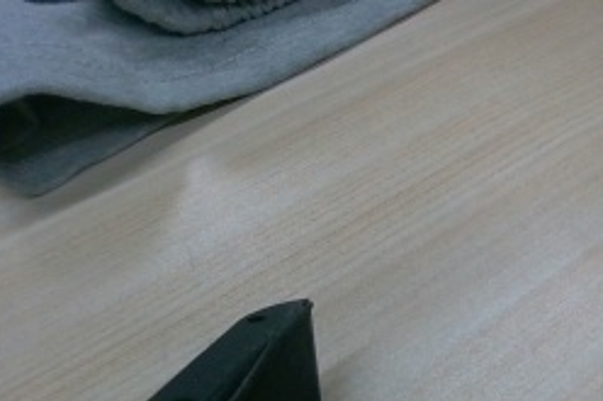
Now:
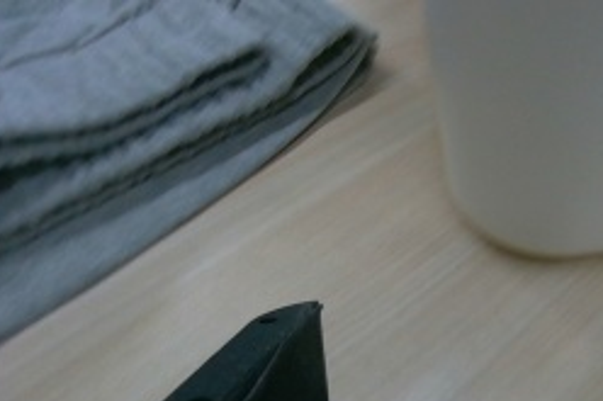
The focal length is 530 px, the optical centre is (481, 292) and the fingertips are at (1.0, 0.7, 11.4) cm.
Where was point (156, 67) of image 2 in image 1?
out of view
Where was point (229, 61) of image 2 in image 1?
out of view
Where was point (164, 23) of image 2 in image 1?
out of view
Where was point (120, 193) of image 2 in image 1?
out of view
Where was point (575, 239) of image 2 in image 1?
out of view
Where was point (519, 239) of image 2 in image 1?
out of view
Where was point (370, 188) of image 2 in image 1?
[578, 9]
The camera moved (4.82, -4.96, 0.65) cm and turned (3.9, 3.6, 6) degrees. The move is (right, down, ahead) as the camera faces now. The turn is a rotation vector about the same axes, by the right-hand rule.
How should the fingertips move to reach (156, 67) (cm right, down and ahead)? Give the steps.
In image 1: out of view, so can't triangulate
Estimated depth ≈ 16.6 cm
Right of the camera = (x - centre x) × depth / focal length = (156 - 481) × 16.6 / 530 = -10.2 cm
Down from the camera = (y - centre y) × depth / focal length = (67 - 292) × 16.6 / 530 = -7.0 cm
From the fingertips = (right, down, depth) - fingertips = (-10.2, -7.0, 16.6) - (1.0, 0.7, 11.4) = (-11.2, -7.7, 5.2) cm
Between the fingers? no
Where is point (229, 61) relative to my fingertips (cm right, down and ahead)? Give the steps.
In image 1: out of view, so can't triangulate
Estimated depth ≈ 17.4 cm
Right of the camera = (x - centre x) × depth / focal length = (229 - 481) × 17.4 / 530 = -8.3 cm
Down from the camera = (y - centre y) × depth / focal length = (61 - 292) × 17.4 / 530 = -7.6 cm
From the fingertips = (right, down, depth) - fingertips = (-8.3, -7.6, 17.4) - (1.0, 0.7, 11.4) = (-9.3, -8.3, 6.0) cm
Between the fingers? no
